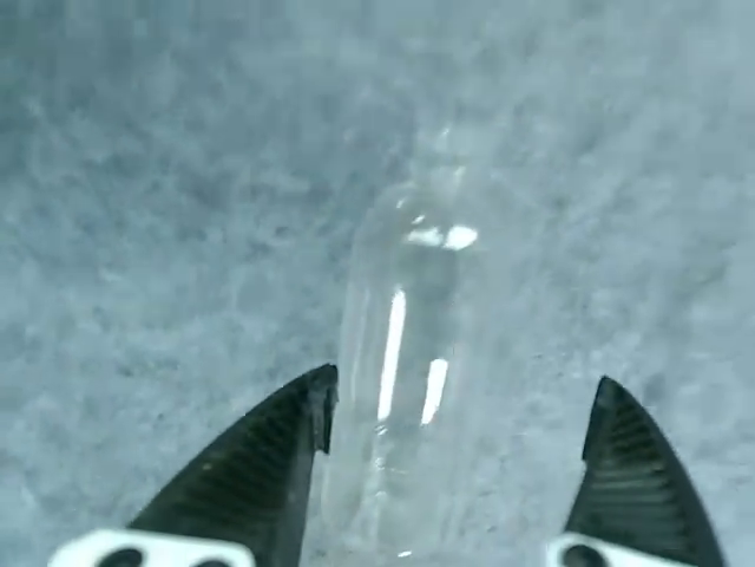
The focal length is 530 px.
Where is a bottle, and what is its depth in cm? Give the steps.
Location: (413, 357)
Edge pixels: (339, 356), (484, 373)
Apparent size = sqrt((484 - 339)^2 + (373 - 356)^2) = 146 px
Physical size: about 4.7 cm
Distance = focal length * physical size / apparent size = 530 * 4.7 / 146 = 17.1 cm
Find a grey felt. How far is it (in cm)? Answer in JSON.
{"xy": [201, 150], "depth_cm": 14.5}
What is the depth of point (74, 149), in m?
0.142
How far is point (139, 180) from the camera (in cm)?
14.5
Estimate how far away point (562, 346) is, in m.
0.171
